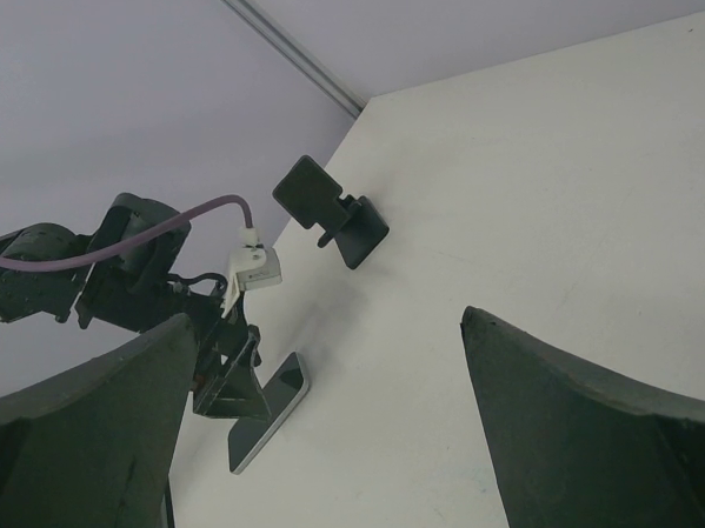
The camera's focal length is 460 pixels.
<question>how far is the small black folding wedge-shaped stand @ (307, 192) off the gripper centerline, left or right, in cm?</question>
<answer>For the small black folding wedge-shaped stand @ (307, 192): 3.1 cm to the left.</answer>
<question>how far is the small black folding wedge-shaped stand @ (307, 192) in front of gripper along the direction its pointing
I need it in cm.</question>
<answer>34.0 cm ahead.</answer>
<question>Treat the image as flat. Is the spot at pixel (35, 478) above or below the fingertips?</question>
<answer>The spot at pixel (35, 478) appears below the fingertips in the image.</answer>
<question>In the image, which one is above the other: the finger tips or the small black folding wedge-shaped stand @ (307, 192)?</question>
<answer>In the image, the small black folding wedge-shaped stand @ (307, 192) is above the finger tips.</answer>
